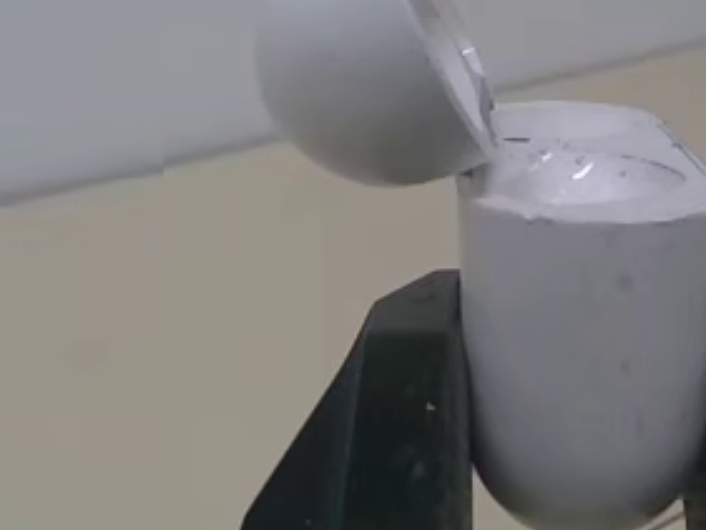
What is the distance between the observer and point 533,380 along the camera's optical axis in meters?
0.074

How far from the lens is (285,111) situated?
0.074 meters

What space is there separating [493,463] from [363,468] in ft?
0.057

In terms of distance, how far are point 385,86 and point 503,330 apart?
20mm

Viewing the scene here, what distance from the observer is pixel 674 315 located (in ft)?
0.232

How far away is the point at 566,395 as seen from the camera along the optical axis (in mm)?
73

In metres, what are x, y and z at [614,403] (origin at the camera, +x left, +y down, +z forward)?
(-0.019, 0.010, 0.072)

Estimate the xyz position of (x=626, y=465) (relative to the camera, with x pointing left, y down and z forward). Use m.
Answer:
(-0.021, 0.015, 0.073)

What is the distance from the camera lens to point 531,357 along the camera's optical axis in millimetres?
73

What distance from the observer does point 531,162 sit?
0.244 ft

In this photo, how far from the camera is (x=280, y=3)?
0.071m

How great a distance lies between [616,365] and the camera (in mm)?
71

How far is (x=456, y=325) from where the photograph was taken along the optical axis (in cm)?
7.9

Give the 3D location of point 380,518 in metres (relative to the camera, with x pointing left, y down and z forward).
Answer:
(-0.002, 0.016, 0.063)
